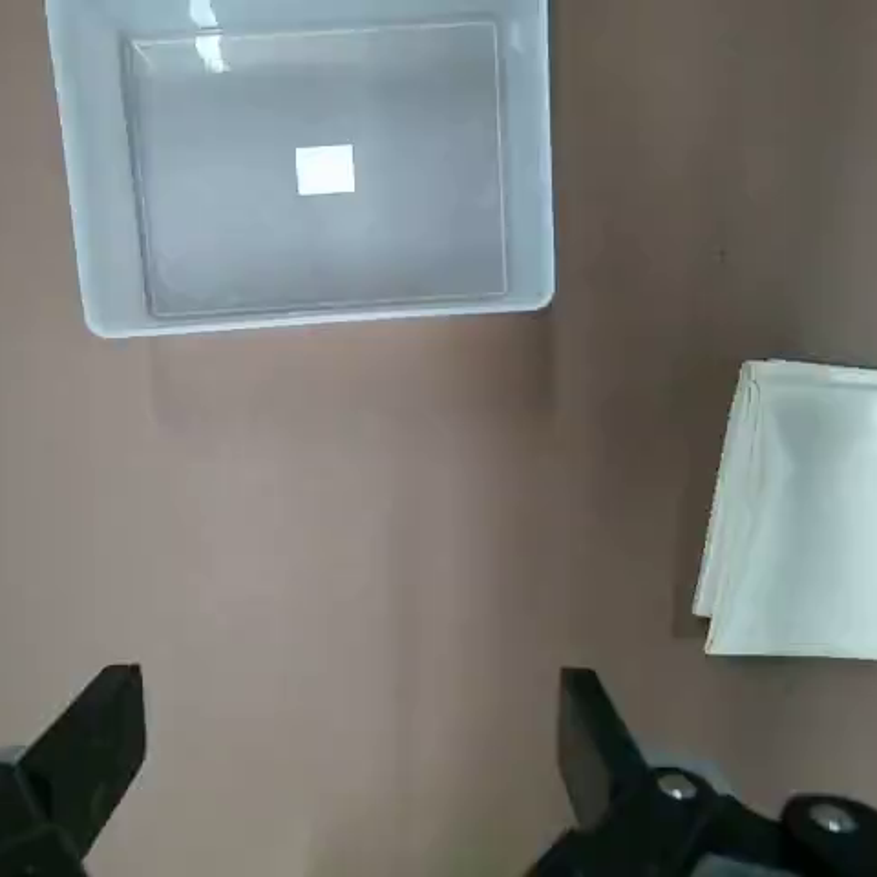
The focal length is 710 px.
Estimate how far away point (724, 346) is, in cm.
59.1
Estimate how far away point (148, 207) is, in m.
0.568
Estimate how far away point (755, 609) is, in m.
0.620
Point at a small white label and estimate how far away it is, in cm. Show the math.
Location: (327, 169)
Endpoints: (296, 172), (352, 168)
Span in pixels = sqrt((352 - 296)^2 + (172 - 168)^2) = 56 px
Physical span: about 4.5 cm
Depth = focal length * physical span / span in pixels = 710 * 4.5 / 56 = 57.1 cm
